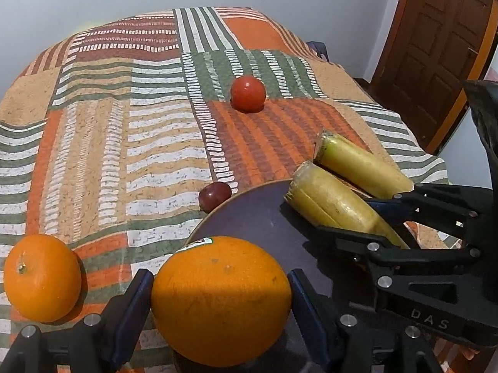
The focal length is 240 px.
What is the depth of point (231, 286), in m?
0.088
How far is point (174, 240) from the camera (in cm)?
16.7
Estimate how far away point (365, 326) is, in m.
0.064
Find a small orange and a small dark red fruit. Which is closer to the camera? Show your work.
Small orange: pixel (42, 269), depth ≈ 11.5 cm
Small dark red fruit: pixel (215, 193), depth ≈ 17.7 cm
Depths: 11.5 < 17.7
Closer: small orange
